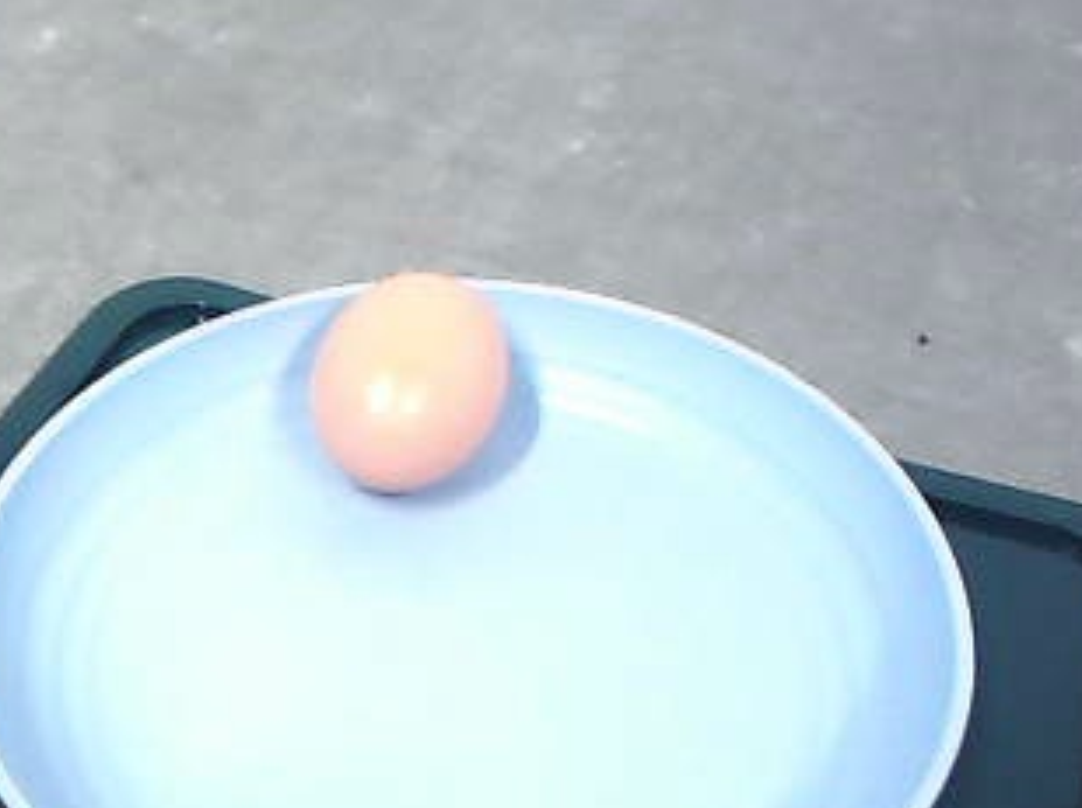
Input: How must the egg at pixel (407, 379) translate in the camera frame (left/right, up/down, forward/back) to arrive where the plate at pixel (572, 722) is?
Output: right 32 mm, down 73 mm, back 20 mm
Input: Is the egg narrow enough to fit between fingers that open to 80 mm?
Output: yes
